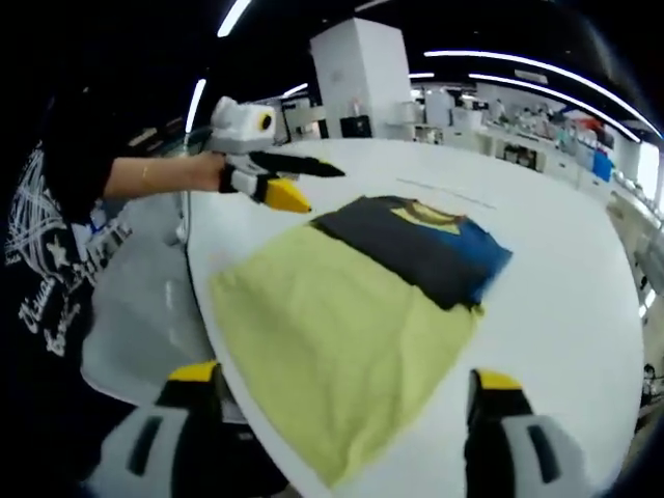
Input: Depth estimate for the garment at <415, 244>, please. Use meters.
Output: 0.332 m
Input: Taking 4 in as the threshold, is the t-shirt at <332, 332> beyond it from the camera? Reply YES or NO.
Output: YES
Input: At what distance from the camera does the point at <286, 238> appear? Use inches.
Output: 16.3 in
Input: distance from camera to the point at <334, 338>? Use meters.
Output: 0.233 m
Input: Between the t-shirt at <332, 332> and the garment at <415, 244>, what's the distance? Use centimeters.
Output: 19.2 cm
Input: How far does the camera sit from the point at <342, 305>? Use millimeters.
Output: 268 mm
